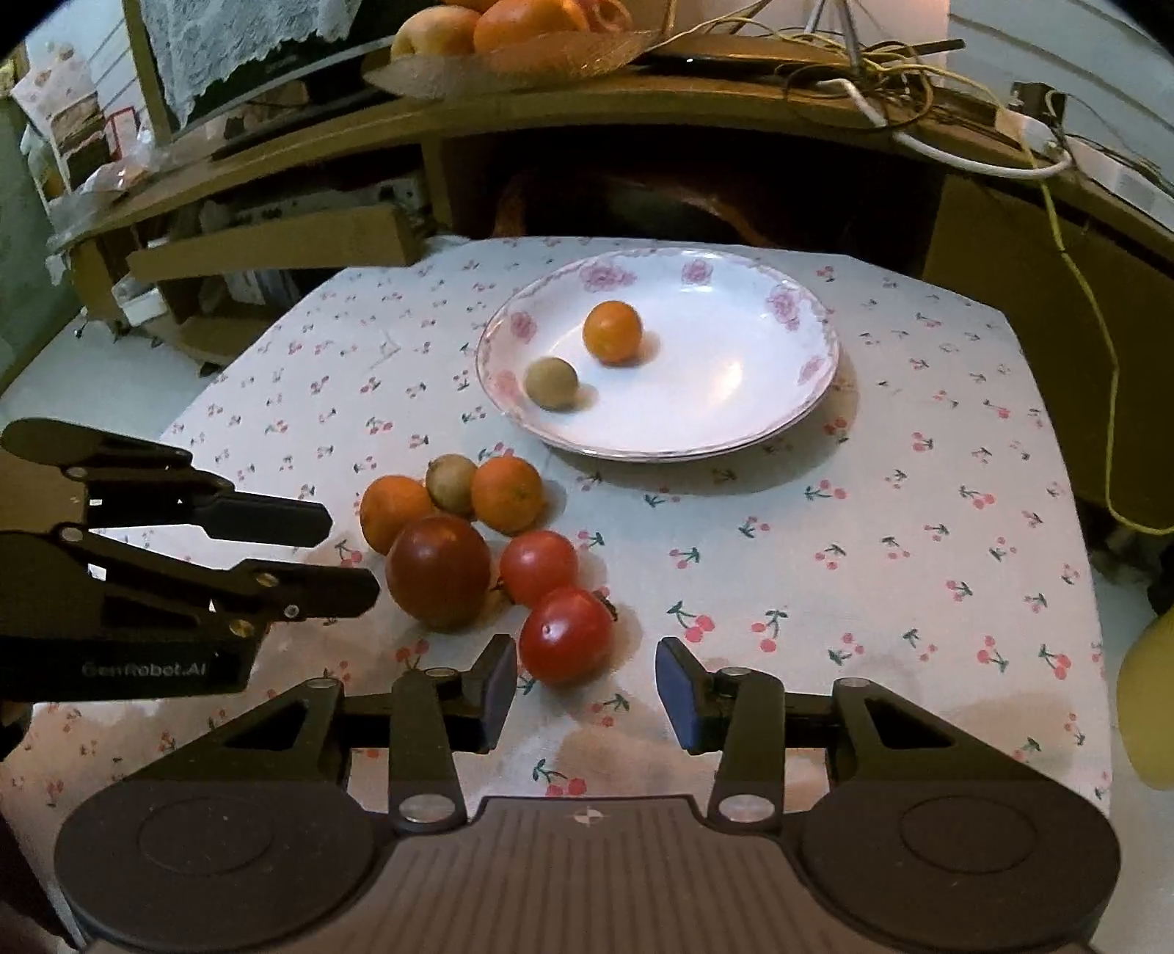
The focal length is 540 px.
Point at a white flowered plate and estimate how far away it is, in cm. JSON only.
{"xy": [739, 352], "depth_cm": 28.2}
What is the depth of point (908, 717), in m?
0.07
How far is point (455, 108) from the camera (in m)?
0.32
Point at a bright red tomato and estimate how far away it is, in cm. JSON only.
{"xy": [564, 643], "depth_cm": 17.8}
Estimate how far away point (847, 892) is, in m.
0.04
